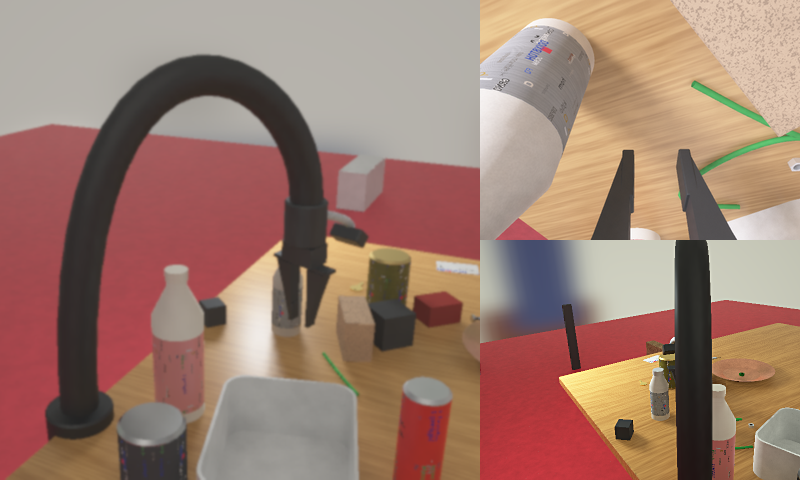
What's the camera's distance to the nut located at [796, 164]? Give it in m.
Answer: Close to 0.229 m.
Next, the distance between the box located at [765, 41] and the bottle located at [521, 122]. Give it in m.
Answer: approx 0.096 m
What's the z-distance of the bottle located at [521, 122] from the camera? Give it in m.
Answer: 0.084 m or so.
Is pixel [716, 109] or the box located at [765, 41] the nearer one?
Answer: I'd say the box located at [765, 41].
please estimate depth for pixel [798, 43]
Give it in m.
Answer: Close to 0.091 m.
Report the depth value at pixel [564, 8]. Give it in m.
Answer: Depth: 0.149 m.
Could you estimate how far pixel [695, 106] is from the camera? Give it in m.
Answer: Roughly 0.195 m from the viewpoint.
